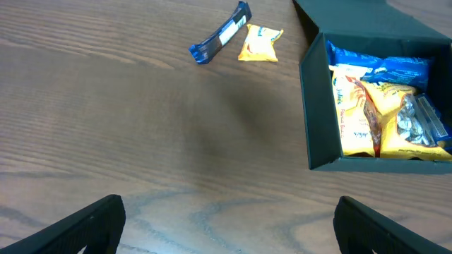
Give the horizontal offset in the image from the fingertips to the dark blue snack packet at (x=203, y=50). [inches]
1.5 in left

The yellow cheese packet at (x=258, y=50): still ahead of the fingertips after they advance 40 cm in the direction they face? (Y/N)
N

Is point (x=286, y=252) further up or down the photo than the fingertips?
Down

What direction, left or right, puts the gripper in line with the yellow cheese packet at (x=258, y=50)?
Right

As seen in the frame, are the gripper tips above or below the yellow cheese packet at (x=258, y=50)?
Below

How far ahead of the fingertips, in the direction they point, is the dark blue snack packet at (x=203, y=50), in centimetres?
29.9 cm

